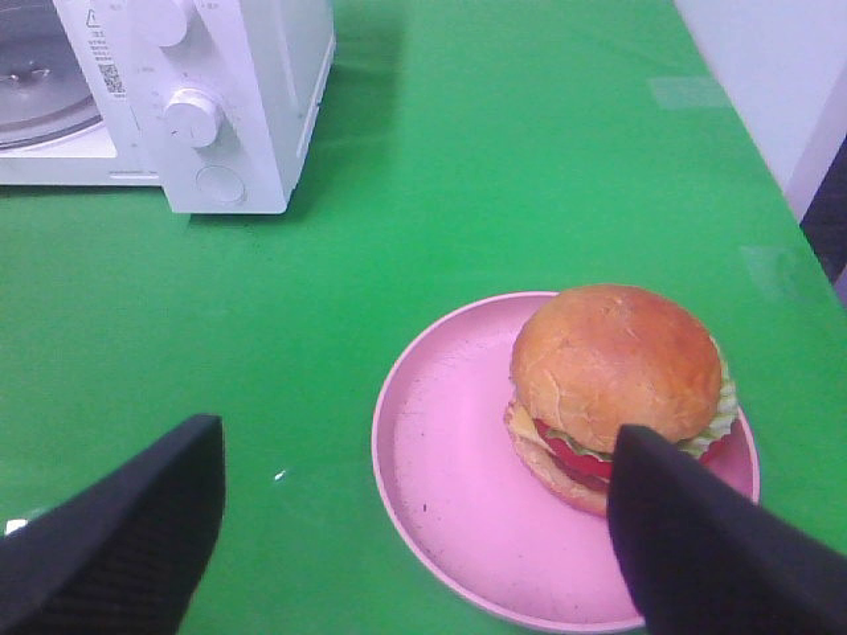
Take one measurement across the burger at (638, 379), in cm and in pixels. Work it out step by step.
Real size ~ 11.8 cm
Edges: (510, 436), (717, 344)
Size in the image = sqrt((717 - 510)**2 + (436 - 344)**2) = 227 px
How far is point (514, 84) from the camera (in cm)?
65.6
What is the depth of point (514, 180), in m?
0.556
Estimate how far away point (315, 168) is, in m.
0.581
